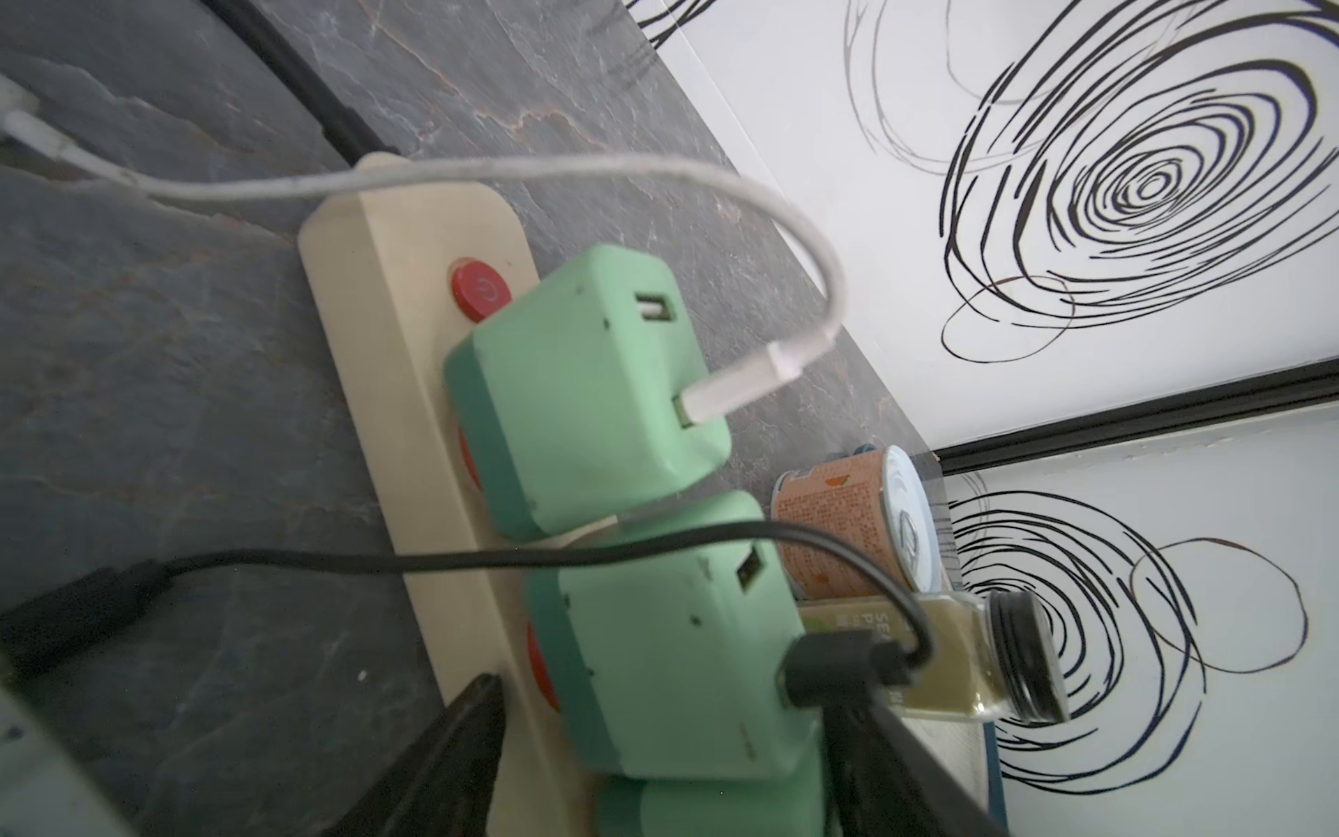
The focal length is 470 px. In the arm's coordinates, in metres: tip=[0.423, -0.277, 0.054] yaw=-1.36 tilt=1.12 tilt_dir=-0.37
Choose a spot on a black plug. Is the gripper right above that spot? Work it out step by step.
Black plug: at (840, 666)
Spot straight below the gripper: (665, 687)
Offset right in the image ≈ -0.003 m
Offset up in the image ≈ 0.006 m
Image right, in the arm's axes = (cos(yaw), sin(yaw)) = (cos(-1.36), sin(-1.36)) = (0.209, -0.978)
Image up, in the arm's axes = (-sin(yaw), cos(yaw)) = (0.978, 0.209)
Move = offset right · image right + offset up · image up = -0.003 · (0.209, -0.978) + 0.006 · (0.978, 0.209) = (0.005, 0.004) m
New position = tip + move = (0.423, -0.277) + (0.005, 0.004) = (0.428, -0.273) m
Distance to move = √(0.005² + 0.004²) = 0.006 m
Lined up (within 0.02 m)? 0.006 < 0.02, so yes
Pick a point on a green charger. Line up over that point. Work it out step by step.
Green charger: at (653, 652)
Spot straight below the gripper: (665, 687)
Offset right in the image ≈ -0.019 m
Offset up in the image ≈ 0.007 m
Image right, in the arm's axes = (cos(yaw), sin(yaw)) = (cos(-1.36), sin(-1.36)) = (0.209, -0.978)
Image up, in the arm's axes = (-sin(yaw), cos(yaw)) = (0.978, 0.209)
Move = offset right · image right + offset up · image up = -0.019 · (0.209, -0.978) + 0.007 · (0.978, 0.209) = (0.003, 0.020) m
New position = tip + move = (0.423, -0.277) + (0.003, 0.020) = (0.426, -0.257) m
Distance to move = √(0.003² + 0.020²) = 0.02022 m
Already lined up (within 0.02 m)? 0.02022 ≥ 0.02, so no
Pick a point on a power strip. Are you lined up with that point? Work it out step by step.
Power strip: at (391, 289)
Spot straight below the gripper: (665, 687)
Offset right in the image ≈ -0.058 m
Offset up in the image ≈ 0.071 m
Image right, in the arm's axes = (cos(yaw), sin(yaw)) = (cos(-1.36), sin(-1.36)) = (0.209, -0.978)
Image up, in the arm's axes = (-sin(yaw), cos(yaw)) = (0.978, 0.209)
Move = offset right · image right + offset up · image up = -0.058 · (0.209, -0.978) + 0.071 · (0.978, 0.209) = (0.057, 0.072) m
New position = tip + move = (0.423, -0.277) + (0.057, 0.072) = (0.480, -0.205) m
Distance to move = √(0.057² + 0.072²) = 0.092 m
Lined up (within 0.02 m)? 0.092 ≥ 0.02, so no
